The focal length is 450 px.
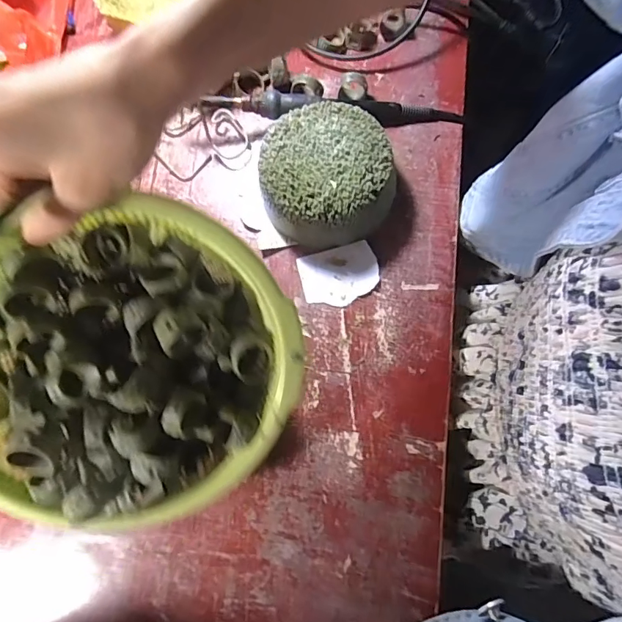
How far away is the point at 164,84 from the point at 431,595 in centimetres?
33.0

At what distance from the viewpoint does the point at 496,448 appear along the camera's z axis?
11.67 inches

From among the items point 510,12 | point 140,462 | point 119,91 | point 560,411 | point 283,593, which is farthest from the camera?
point 510,12

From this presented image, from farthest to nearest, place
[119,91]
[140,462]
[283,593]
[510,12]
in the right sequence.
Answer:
[510,12] > [283,593] > [140,462] > [119,91]

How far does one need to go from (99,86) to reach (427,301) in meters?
0.254

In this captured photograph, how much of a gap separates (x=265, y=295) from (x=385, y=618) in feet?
0.743

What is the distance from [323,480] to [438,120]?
31.2cm

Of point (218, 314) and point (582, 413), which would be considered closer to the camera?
point (582, 413)

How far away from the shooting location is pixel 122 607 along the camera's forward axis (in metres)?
0.310

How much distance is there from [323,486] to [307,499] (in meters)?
0.014

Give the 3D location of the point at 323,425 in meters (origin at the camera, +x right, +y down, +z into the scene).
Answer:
(0.009, 0.084, 0.329)

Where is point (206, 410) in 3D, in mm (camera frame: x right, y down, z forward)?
(-63, 60, 273)

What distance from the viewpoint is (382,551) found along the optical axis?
30.2cm

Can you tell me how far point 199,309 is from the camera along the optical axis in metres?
0.267

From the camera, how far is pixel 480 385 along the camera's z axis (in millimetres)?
322

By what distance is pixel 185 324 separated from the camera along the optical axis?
0.257 m

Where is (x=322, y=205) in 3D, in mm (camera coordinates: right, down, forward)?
(8, -77, 329)

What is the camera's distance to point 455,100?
0.392 m

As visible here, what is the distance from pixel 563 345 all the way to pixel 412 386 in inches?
5.39

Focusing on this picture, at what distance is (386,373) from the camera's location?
33.4cm

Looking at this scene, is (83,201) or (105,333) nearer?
(83,201)

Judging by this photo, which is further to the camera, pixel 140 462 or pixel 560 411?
pixel 140 462

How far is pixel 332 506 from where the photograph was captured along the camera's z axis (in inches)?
12.32
